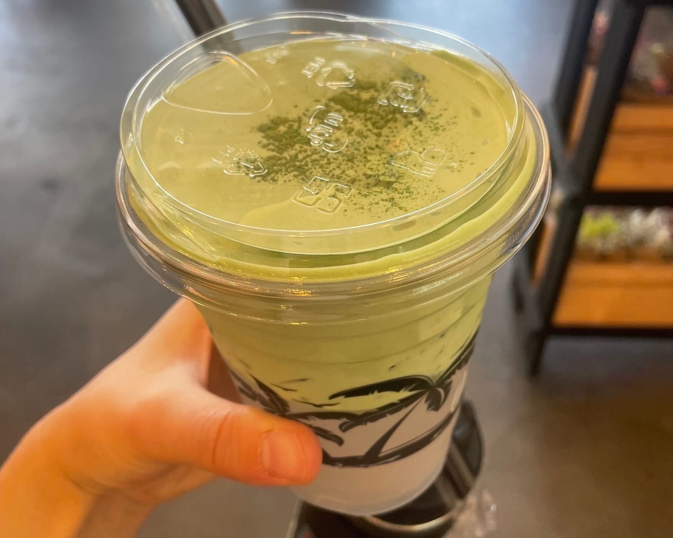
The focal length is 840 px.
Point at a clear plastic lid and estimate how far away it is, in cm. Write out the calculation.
Pixel: (320, 135)
Endpoints: (125, 148), (522, 121)
Apparent size = √((522 - 125)² + (148 - 121)²) = 398 px
True size ≈ 9.5 cm
Depth = focal length × true size / apparent size = 840 × 9.5 / 398 = 20.1 cm
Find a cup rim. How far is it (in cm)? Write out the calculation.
Pixel: (361, 284)
Endpoints: (122, 220), (546, 193)
Apparent size = √((546 - 122)² + (220 - 193)²) = 425 px
True size ≈ 9.4 cm
Depth = focal length × true size / apparent size = 840 × 9.4 / 425 = 18.6 cm
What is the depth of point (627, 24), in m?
0.286
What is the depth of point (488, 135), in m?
0.197
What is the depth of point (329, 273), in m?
0.175
